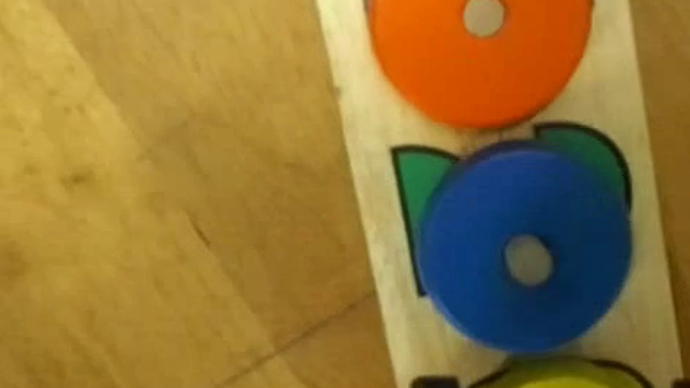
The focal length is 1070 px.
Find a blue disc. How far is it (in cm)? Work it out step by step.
Location: (519, 191)
Opposite edges: (434, 194), (612, 303)
Size in pixels = sqrt((612 - 434)^2 + (303 - 194)^2) = 209 px
True size ≈ 3.7 cm
Depth = focal length * true size / size in pixels = 1070 * 3.7 / 209 = 18.9 cm
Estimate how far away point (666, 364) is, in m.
0.21
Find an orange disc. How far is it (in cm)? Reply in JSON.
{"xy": [480, 74], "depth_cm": 18.4}
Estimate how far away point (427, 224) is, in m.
0.19
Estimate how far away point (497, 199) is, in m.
0.19
